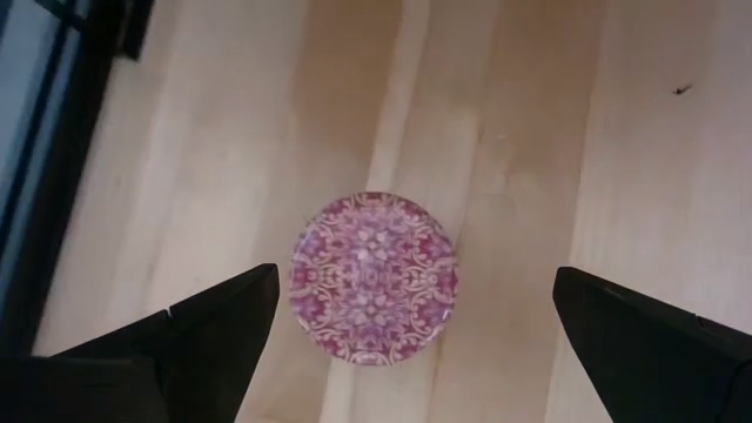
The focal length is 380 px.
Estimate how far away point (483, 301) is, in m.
0.167
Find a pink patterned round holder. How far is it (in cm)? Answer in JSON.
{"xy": [374, 262], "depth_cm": 13.5}
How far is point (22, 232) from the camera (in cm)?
17.3
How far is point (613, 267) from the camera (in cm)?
16.3
